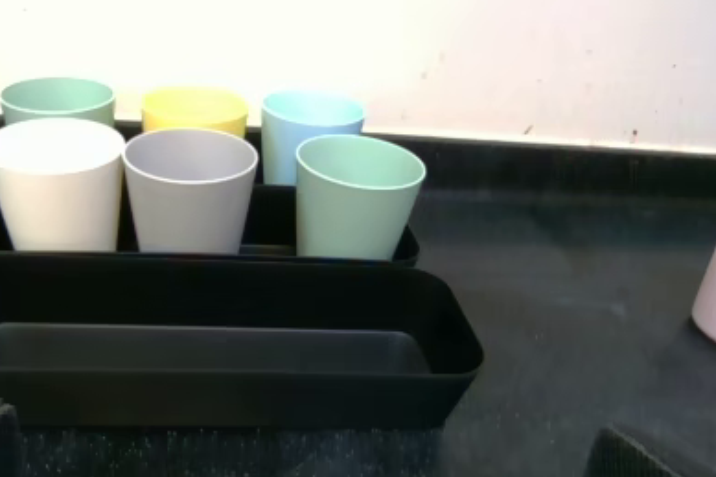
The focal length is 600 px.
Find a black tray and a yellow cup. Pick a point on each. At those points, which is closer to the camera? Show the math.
Black tray: pixel (111, 339), depth: about 34.0 cm
Yellow cup: pixel (181, 100), depth: about 46.9 cm
Depths: 34.0 < 46.9
Answer: black tray
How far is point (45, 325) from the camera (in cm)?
34.4
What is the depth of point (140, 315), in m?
0.348
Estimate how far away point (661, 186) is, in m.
0.589
